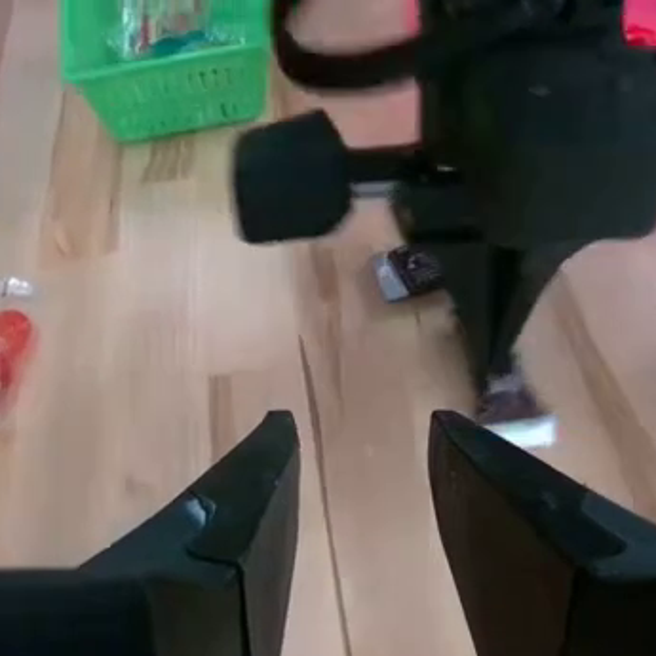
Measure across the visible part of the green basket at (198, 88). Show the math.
Actual size: about 10.6 cm
Opposite edges: (61, 70), (267, 70)
Size in pixels = 267 - 61 = 206 px
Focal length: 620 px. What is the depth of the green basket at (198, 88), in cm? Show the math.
Distance = focal length * actual size / size in pixels = 620 * 10.6 / 206 = 31.9 cm
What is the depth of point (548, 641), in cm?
6.6
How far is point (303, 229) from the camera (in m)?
0.20
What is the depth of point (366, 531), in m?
0.24
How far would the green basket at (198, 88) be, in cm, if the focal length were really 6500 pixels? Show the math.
Distance = focal length * actual size / size in pixels = 6500 * 10.6 / 206 = 334.5 cm
